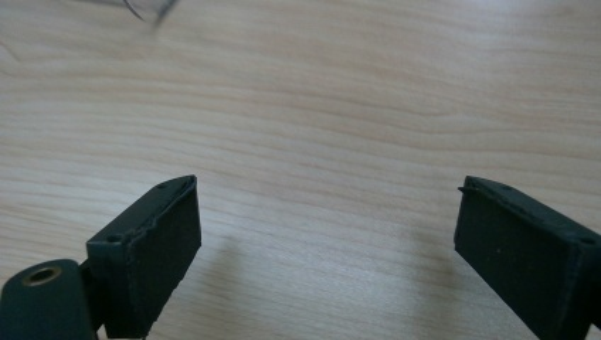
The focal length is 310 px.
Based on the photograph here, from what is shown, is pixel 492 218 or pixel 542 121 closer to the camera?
pixel 492 218

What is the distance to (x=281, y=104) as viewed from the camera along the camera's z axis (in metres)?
0.146

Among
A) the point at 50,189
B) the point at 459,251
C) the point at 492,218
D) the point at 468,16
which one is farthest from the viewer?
the point at 468,16

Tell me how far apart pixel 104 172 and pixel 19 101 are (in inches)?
2.62

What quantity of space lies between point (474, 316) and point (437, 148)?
2.59 inches

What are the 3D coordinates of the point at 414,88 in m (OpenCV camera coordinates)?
(0.056, -0.039, 0.149)

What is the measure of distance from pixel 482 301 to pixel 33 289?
0.397 ft

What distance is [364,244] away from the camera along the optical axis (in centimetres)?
11.4

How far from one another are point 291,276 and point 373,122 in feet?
0.249

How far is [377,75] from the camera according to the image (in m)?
0.154

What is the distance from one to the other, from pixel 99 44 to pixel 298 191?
0.468 ft

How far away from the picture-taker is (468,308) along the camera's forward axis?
0.336 feet

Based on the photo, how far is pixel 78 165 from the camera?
132 millimetres

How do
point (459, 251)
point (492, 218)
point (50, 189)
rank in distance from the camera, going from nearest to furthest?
point (492, 218), point (459, 251), point (50, 189)

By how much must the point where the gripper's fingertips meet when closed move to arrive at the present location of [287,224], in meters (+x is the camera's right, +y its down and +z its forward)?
(-0.014, 0.014, 0.006)

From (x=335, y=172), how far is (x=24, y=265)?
0.122m

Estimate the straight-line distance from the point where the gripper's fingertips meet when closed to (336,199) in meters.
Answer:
0.012

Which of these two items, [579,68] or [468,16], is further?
[468,16]

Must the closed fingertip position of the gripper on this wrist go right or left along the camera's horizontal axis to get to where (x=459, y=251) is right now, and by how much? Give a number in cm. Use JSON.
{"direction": "right", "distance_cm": 4.6}

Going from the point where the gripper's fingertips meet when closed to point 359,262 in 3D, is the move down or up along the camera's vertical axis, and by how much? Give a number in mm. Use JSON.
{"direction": "down", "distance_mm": 27}

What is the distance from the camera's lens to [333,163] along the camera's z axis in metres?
0.129

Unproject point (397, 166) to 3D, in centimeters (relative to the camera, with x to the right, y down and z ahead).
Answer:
(4.1, -0.1, 12.8)

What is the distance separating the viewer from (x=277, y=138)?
0.136 meters

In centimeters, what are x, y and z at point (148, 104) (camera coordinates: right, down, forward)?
(-7.3, -3.2, 14.7)

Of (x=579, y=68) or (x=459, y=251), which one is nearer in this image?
(x=459, y=251)

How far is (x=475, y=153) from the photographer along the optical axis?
130mm

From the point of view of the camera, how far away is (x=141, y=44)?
16.8 cm
